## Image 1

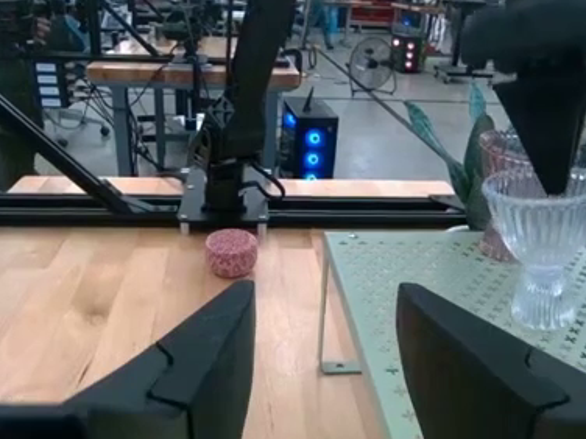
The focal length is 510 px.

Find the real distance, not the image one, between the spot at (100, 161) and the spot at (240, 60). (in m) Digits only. 2.499
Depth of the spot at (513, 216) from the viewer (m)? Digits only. 0.306
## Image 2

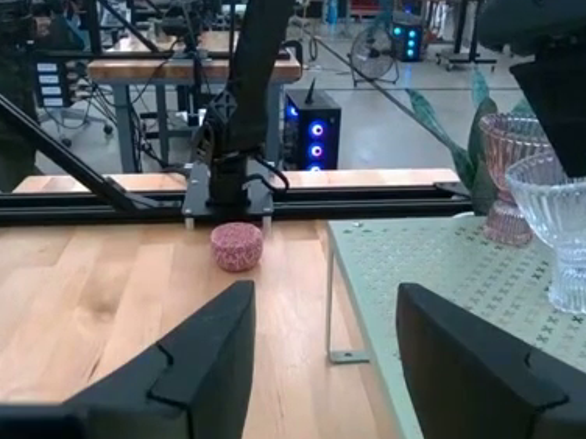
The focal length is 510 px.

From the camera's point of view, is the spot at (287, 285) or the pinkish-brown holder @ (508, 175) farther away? spot at (287, 285)
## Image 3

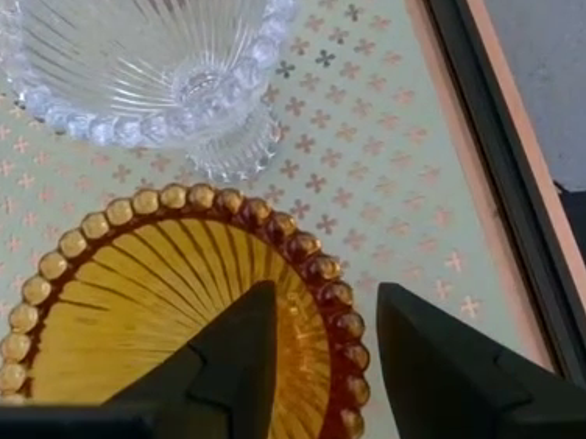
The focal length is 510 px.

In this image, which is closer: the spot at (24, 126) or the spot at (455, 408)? spot at (455, 408)
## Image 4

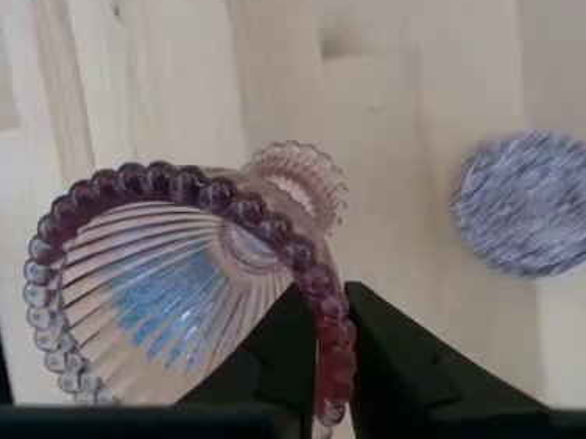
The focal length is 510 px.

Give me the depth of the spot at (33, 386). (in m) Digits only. 0.309
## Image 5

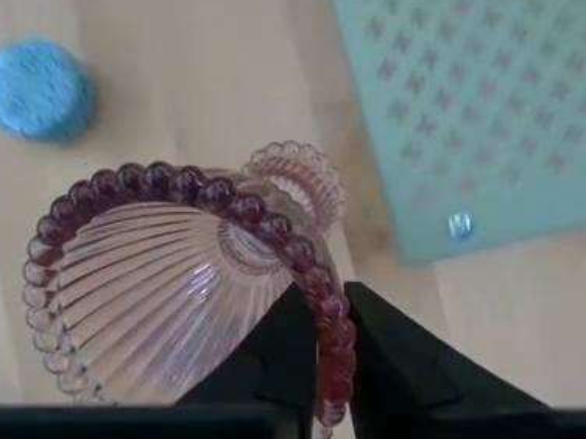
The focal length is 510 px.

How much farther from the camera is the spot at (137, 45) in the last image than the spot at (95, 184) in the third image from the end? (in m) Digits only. 0.141
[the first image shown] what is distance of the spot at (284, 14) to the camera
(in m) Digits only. 0.552
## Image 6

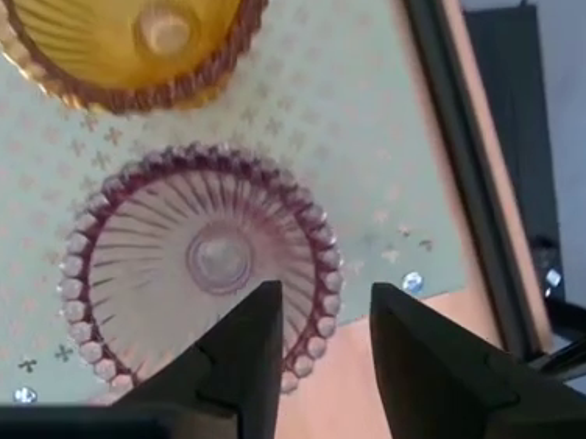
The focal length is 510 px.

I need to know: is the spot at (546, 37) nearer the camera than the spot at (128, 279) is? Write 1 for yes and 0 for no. 0
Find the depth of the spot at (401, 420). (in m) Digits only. 0.086
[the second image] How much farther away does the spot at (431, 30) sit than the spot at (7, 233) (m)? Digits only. 4.720
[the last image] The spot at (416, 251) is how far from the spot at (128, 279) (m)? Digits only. 0.117
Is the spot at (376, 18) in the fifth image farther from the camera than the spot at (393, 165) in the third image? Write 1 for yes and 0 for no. 1
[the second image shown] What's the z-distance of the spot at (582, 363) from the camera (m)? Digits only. 0.271
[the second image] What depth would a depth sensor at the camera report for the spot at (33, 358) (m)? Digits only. 0.453
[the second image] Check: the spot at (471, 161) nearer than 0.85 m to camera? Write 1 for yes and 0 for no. 1
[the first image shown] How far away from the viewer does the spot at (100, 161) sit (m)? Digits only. 2.853
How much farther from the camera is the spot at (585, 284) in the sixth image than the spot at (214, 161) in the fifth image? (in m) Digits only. 0.834
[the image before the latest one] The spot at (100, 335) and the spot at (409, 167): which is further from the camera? spot at (409, 167)
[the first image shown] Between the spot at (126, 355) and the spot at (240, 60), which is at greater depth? spot at (240, 60)
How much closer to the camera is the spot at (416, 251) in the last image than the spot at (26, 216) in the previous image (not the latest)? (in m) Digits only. 0.128
